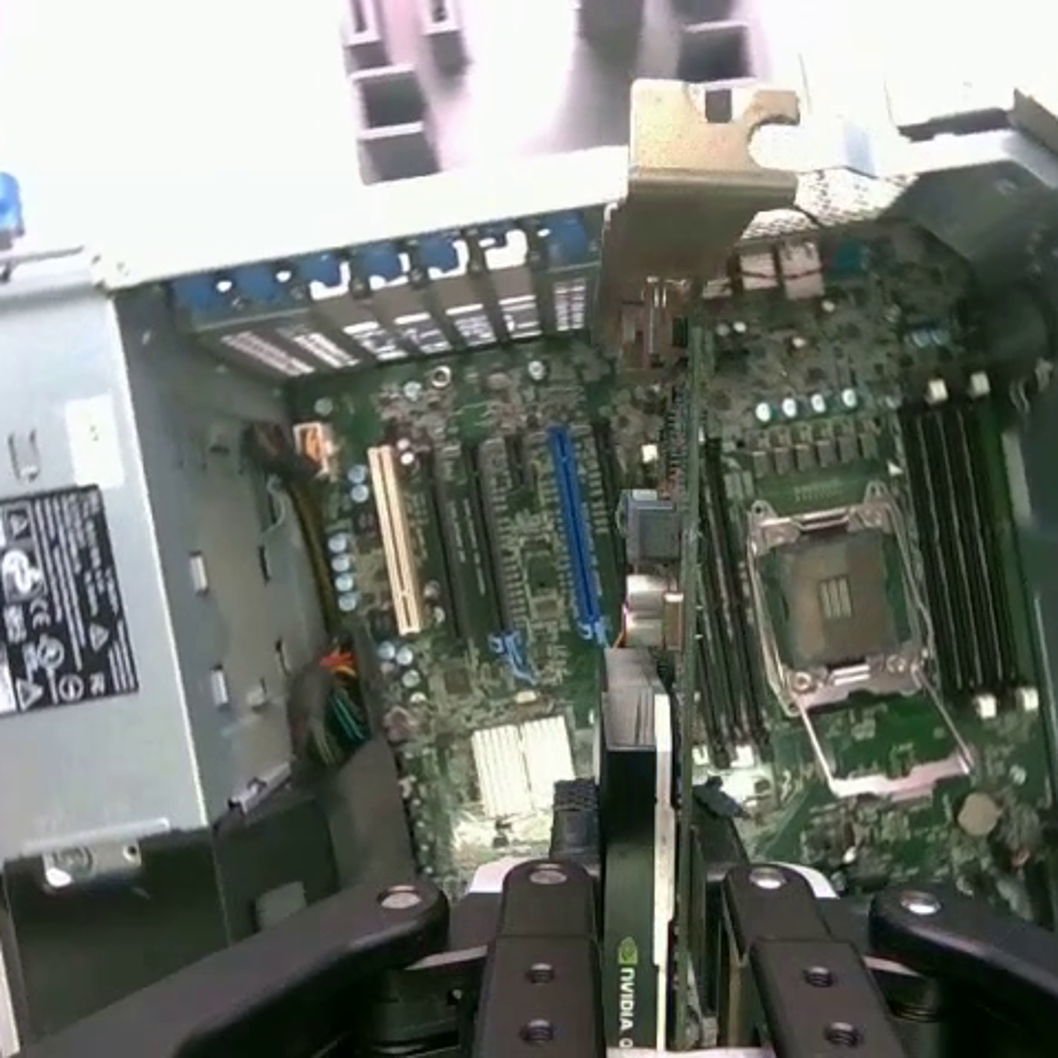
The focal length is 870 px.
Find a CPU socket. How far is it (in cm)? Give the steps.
Pixel: (829, 571)
Opposite edges: (820, 512), (852, 695)
Size in pixels = sqrt((852 - 820)^2 + (695 - 512)^2) = 186 px
Physical size: about 8.6 cm
Distance from the camera = focal length * physical size / size in pixels = 870 * 8.6 / 186 = 40.2 cm
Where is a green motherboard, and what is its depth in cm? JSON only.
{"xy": [854, 508], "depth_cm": 40.7}
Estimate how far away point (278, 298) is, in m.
0.292
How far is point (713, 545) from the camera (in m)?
0.408
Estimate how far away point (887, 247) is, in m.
0.402
